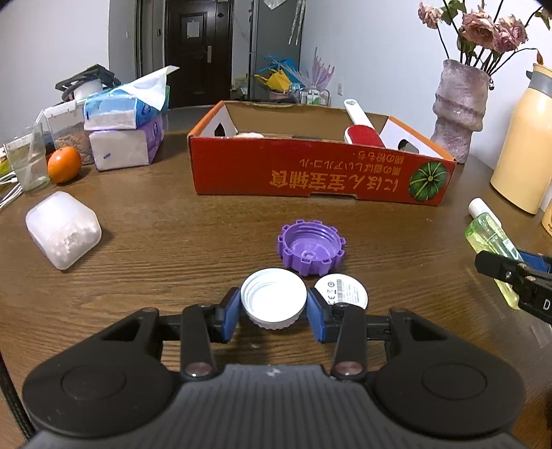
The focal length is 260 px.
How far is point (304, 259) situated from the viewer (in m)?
0.188

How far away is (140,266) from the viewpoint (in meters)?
0.199

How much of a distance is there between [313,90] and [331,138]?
159.2 cm

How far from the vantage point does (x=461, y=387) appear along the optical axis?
0.138 ft

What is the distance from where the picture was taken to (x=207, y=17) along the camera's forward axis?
3.103m

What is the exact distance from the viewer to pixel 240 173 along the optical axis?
274 millimetres

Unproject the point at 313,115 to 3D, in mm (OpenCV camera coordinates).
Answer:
(71, -215, 444)

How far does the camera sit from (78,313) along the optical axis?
0.152 metres

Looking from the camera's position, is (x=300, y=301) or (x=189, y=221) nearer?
(x=300, y=301)

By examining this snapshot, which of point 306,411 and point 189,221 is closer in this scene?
point 306,411

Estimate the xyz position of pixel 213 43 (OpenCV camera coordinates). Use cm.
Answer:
(-104.7, -316.0, 344.0)

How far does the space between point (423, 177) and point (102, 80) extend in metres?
0.534

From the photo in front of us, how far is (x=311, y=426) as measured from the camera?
40mm

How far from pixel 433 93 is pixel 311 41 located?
1.826 meters

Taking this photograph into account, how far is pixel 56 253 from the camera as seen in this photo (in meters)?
0.170

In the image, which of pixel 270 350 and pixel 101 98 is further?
pixel 101 98

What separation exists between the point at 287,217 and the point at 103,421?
0.797 feet

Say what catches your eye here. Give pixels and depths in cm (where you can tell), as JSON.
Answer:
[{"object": "white cotton-swab container", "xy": [64, 230], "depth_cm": 17.9}, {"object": "white round disc", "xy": [342, 291], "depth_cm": 17.9}, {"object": "purple notched lid", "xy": [311, 248], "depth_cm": 21.7}, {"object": "red cardboard box", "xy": [311, 173], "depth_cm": 27.6}, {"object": "white screw cap", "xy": [273, 298], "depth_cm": 15.4}, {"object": "glass", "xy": [26, 161]}]
